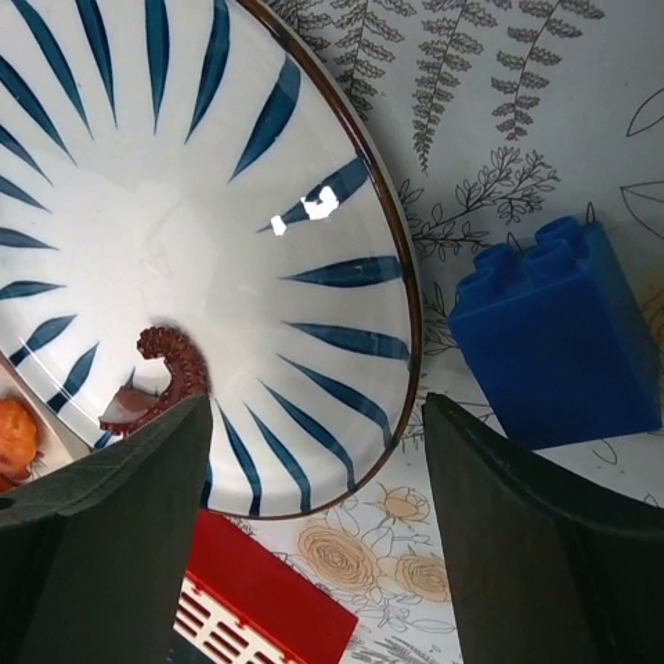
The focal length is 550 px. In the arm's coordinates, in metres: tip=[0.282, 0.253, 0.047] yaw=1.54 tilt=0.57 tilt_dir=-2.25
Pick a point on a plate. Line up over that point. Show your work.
Plate: pixel (159, 165)
Where the gripper would land: (354, 362)
Offset right in the image ≈ -0.071 m
Offset up in the image ≈ 0.053 m
Image right, in the arm's axes = (cos(yaw), sin(yaw)) = (cos(1.54), sin(1.54)) = (0.031, 1.000)
Image up, in the arm's axes = (-sin(yaw), cos(yaw)) = (-1.000, 0.031)
Move = offset right · image right + offset up · image up = -0.071 · (0.031, 1.000) + 0.053 · (-1.000, 0.031) = (-0.055, -0.069) m
Goal = tip + move = (0.282, 0.253) + (-0.055, -0.069) = (0.227, 0.184) m
Length of the move = √((-0.055)² + (-0.069)²) = 0.088 m
Lined up already (within 0.02 m)? 0.088 ≥ 0.02, so no
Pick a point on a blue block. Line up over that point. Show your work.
Blue block: pixel (547, 324)
Where the gripper would land: (354, 362)
Offset right in the image ≈ 0.052 m
Offset up in the image ≈ 0.040 m
Image right, in the arm's axes = (cos(yaw), sin(yaw)) = (cos(1.54), sin(1.54)) = (0.031, 1.000)
Image up, in the arm's axes = (-sin(yaw), cos(yaw)) = (-1.000, 0.031)
Move = offset right · image right + offset up · image up = 0.052 · (0.031, 1.000) + 0.040 · (-1.000, 0.031) = (-0.038, 0.053) m
Goal = tip + move = (0.282, 0.253) + (-0.038, 0.053) = (0.244, 0.306) m
Length of the move = √((-0.038)² + 0.053²) = 0.065 m
Lined up already (within 0.02 m)? 0.065 ≥ 0.02, so no
